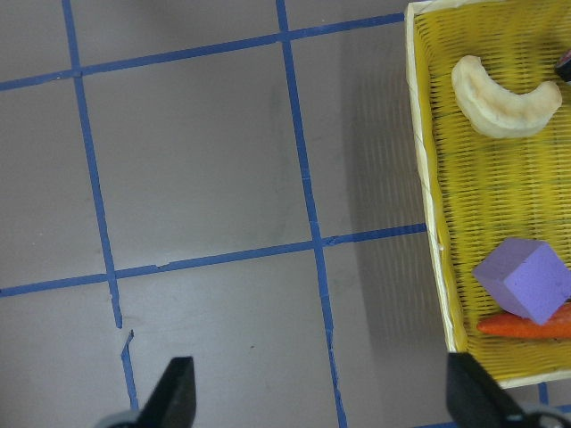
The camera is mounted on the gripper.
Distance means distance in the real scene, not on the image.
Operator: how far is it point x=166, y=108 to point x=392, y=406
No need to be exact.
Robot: 43 cm.
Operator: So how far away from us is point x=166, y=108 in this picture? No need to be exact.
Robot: 47 cm.
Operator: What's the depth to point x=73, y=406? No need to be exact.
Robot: 50 cm.
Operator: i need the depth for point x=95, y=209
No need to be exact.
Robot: 48 cm.
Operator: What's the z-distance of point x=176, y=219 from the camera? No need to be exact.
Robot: 48 cm.
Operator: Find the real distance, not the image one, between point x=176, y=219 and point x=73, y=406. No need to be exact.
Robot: 26 cm.
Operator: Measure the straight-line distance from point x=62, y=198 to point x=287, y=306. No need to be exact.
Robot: 29 cm.
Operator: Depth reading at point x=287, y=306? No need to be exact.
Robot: 48 cm.
